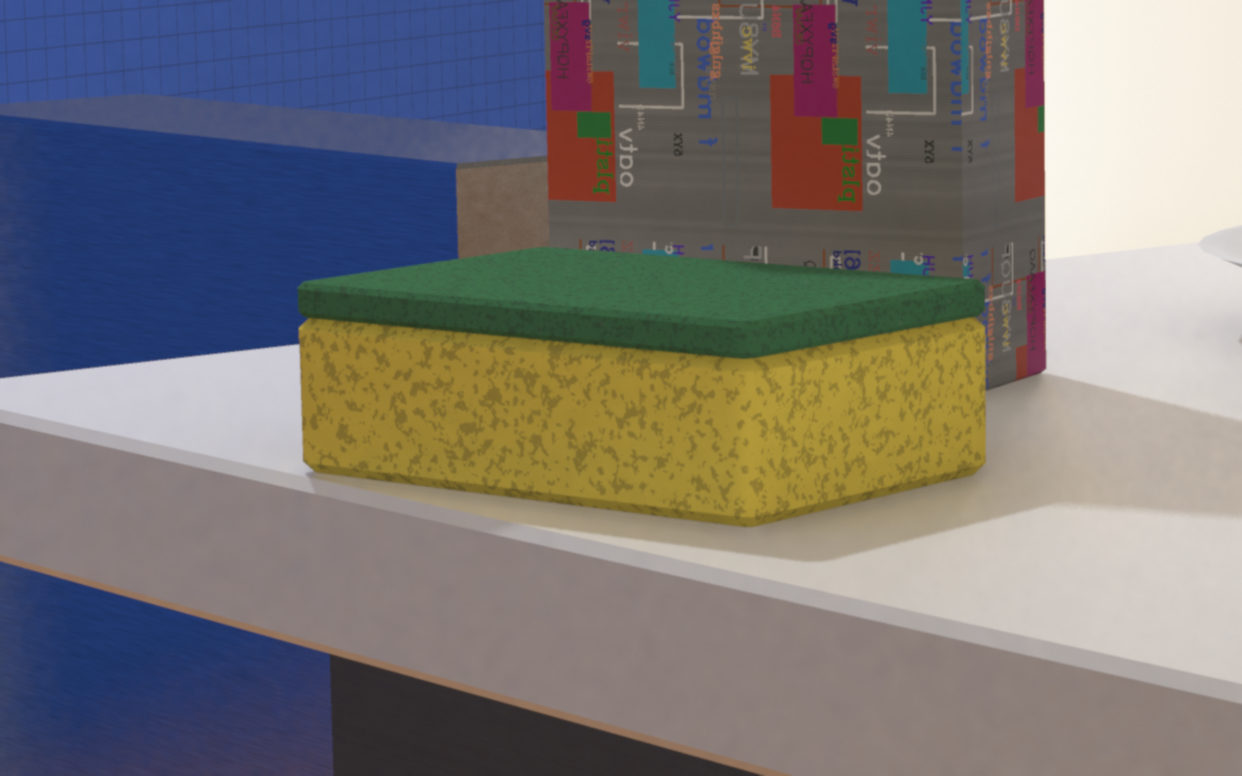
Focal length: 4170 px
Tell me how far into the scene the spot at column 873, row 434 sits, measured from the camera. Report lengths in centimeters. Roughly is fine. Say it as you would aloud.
Sixty-eight centimetres.
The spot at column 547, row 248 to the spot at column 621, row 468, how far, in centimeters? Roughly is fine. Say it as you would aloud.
Ten centimetres.
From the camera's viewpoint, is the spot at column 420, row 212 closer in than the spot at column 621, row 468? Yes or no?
No.
